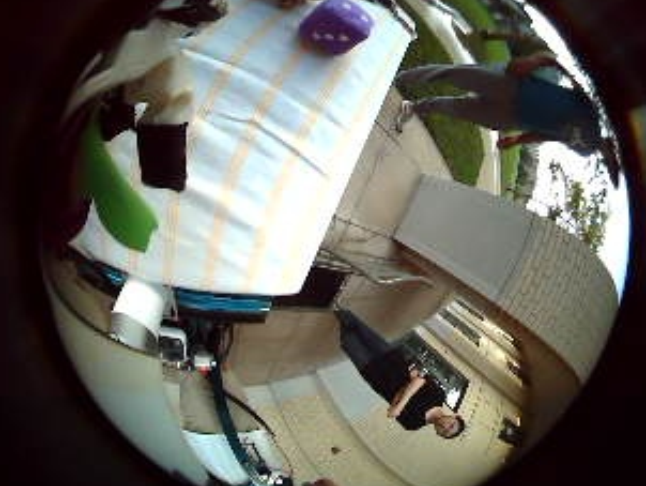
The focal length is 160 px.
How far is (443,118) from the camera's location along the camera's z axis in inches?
43.47

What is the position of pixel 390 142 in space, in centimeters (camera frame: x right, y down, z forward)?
(55.7, -81.7, 110.5)

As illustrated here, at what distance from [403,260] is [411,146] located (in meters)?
1.39

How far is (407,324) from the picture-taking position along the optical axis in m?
3.76

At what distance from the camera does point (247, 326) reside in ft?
4.39

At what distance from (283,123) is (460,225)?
5.134ft

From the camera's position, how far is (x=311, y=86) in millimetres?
154

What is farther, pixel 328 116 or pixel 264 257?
pixel 264 257

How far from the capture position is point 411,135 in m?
1.17

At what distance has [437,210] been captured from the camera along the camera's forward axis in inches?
51.35

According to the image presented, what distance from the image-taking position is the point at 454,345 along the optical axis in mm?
3740

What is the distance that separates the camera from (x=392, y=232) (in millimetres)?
1638

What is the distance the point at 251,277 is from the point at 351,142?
269 mm

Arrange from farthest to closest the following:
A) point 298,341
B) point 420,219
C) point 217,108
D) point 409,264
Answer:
point 409,264 > point 298,341 > point 420,219 > point 217,108

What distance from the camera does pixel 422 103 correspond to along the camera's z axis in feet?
2.55

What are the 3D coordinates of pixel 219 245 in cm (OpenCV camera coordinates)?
(-14.4, 0.6, 20.4)

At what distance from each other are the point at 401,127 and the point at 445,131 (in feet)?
2.59

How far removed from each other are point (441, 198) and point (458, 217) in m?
0.26

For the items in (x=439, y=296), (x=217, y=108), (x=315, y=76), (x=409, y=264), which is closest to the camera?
(x=217, y=108)

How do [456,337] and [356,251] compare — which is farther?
[456,337]

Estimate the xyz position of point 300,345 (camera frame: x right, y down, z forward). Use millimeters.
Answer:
(-294, 1320, 1907)

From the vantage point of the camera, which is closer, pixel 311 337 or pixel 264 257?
pixel 264 257

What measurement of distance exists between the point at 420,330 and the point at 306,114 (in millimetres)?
6111
